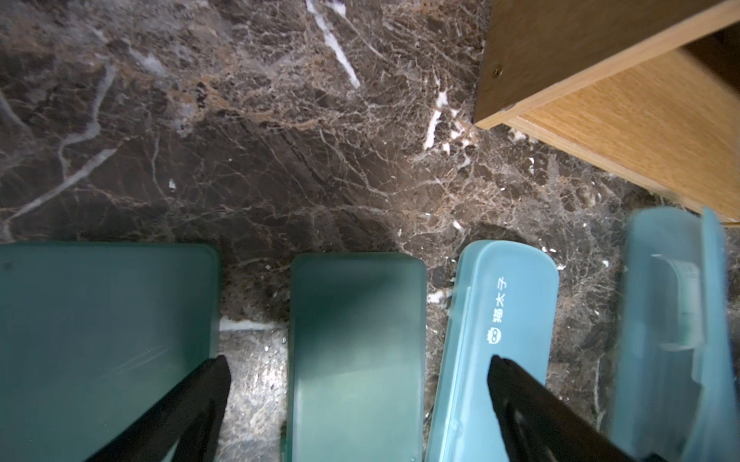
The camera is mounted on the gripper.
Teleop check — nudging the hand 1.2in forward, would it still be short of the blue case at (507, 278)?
Yes.
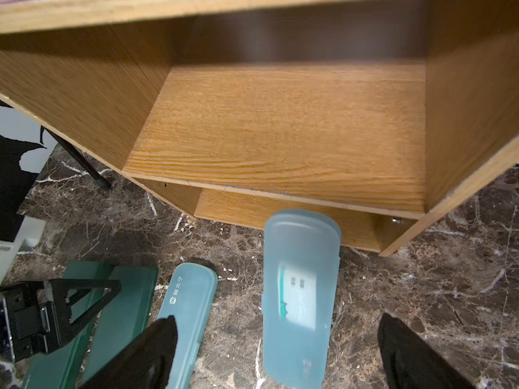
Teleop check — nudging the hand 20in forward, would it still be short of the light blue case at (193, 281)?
No.
